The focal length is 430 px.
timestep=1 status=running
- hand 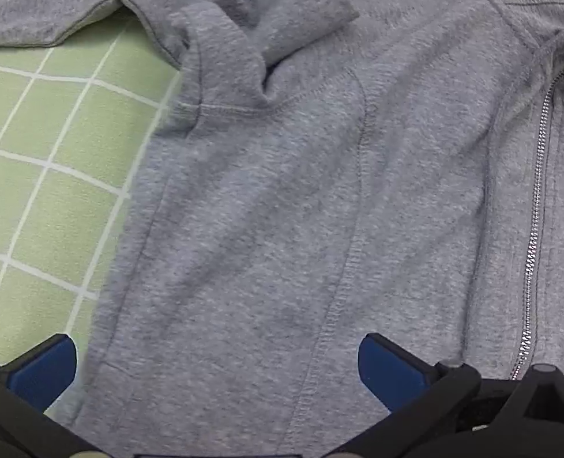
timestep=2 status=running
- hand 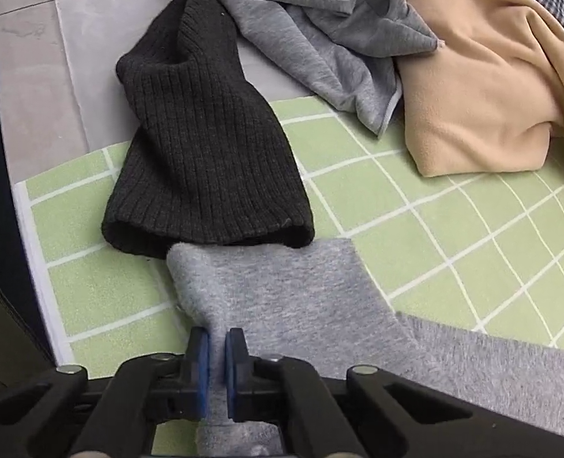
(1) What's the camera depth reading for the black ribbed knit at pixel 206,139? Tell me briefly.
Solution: Approximately 0.211m.
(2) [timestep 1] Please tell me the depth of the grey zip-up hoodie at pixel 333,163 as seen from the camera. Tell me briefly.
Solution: Around 0.186m.
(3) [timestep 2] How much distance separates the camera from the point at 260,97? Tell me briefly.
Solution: About 0.242m from the camera.
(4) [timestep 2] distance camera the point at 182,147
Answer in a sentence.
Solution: The point at 182,147 sits about 0.205m away.
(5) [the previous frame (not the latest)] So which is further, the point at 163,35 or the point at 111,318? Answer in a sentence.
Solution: It would be the point at 163,35.
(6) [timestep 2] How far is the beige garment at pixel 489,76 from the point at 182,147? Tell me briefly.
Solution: Just about 0.204m.
